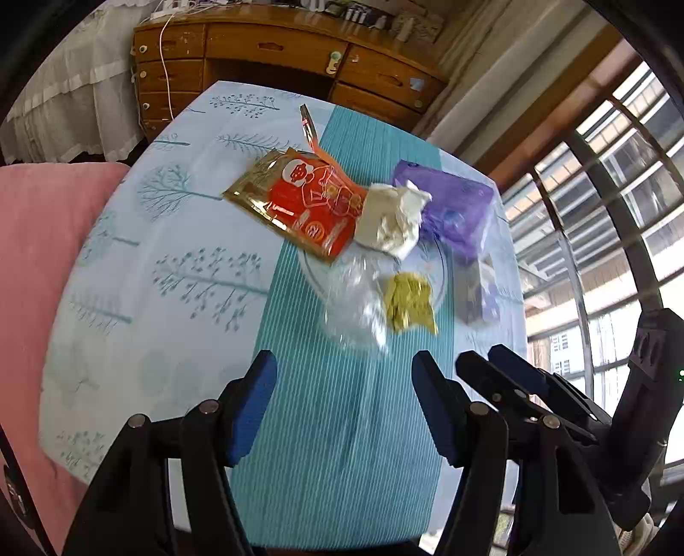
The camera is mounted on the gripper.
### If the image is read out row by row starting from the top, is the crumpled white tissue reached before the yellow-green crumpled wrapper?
Yes.

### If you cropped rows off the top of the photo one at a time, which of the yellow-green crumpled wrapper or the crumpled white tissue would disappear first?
The crumpled white tissue.

